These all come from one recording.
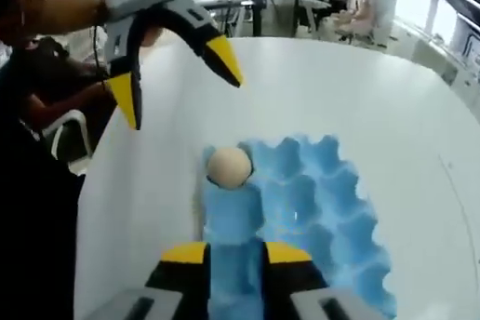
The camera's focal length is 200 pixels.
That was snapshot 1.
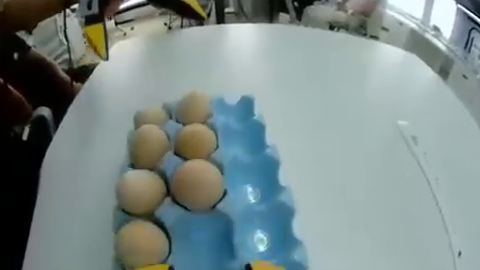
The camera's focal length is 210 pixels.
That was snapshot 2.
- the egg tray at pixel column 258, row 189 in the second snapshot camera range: 17.7 cm
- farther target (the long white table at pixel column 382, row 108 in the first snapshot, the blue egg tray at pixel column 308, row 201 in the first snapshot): the long white table
